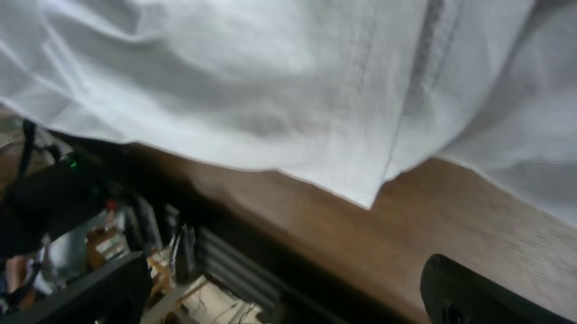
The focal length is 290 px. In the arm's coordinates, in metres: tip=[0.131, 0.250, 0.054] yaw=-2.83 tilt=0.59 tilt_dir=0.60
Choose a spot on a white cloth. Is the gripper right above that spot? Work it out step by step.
White cloth: pixel (237, 99)
Spot straight below the gripper: (359, 171)
Gap right in the picture ~ -0.047 m
Gap up in the picture ~ 0.035 m
Picture right, in the arm's axes = (cos(yaw), sin(yaw)) = (cos(-2.83), sin(-2.83)) = (-0.952, -0.307)
Picture up, in the arm's axes = (-sin(yaw), cos(yaw)) = (0.307, -0.952)
Move = gap right * picture right + gap up * picture up = -0.047 * (-0.952, -0.307) + 0.035 * (0.307, -0.952) = (0.055, -0.019) m
New position = tip + move = (0.131, 0.250) + (0.055, -0.019) = (0.186, 0.231) m
Distance to move = sqrt(0.055**2 + (-0.019)**2) = 0.058 m
Lined up (within 0.02 m)? 0.058 >= 0.02, so no
